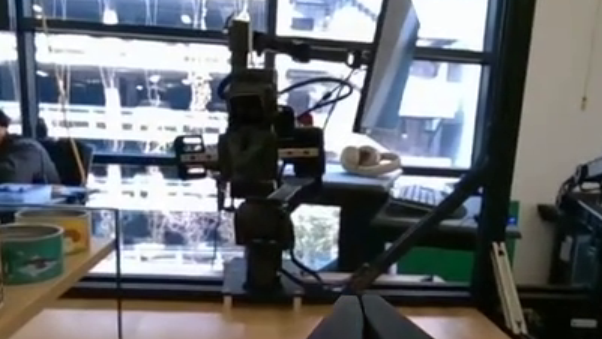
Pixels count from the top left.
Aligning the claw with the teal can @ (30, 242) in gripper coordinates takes 220 mm left and 76 mm down.
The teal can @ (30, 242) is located 334 mm from the end effector's fingertips.
